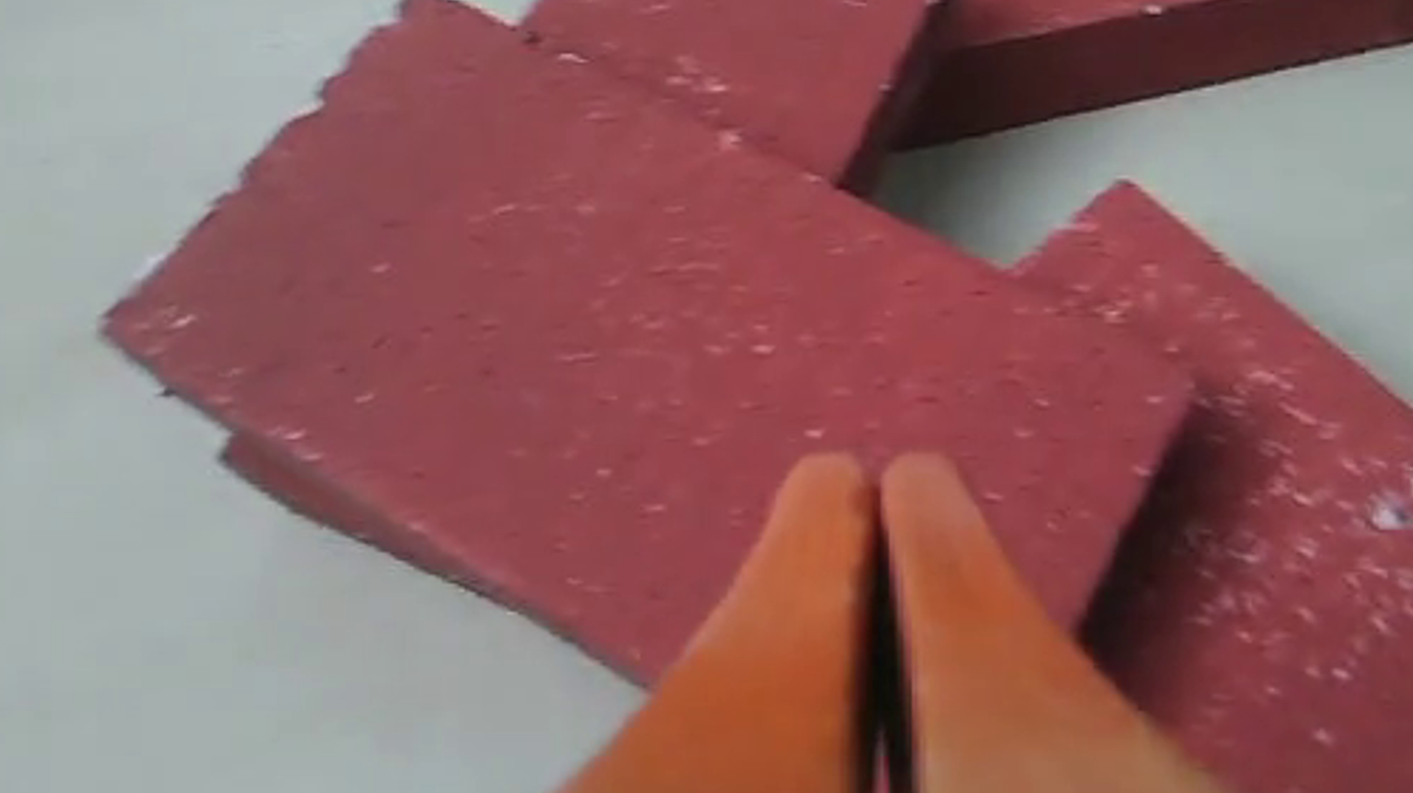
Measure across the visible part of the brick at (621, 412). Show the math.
Physical size ≈ 12.3 cm
Endpoints: (521, 606), (755, 154)
Size in the image = √((755 - 521)² + (606 - 154)²) = 509 px
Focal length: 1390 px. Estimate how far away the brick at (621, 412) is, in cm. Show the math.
Depth = focal length · physical size / size in the image = 1390 · 12.3 / 509 = 33.6 cm
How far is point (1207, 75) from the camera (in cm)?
56.2
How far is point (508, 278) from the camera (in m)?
0.34
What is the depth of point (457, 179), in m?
0.36
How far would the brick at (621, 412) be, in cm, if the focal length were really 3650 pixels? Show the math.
Depth = focal length · physical size / size in the image = 3650 · 12.3 / 509 = 88.2 cm
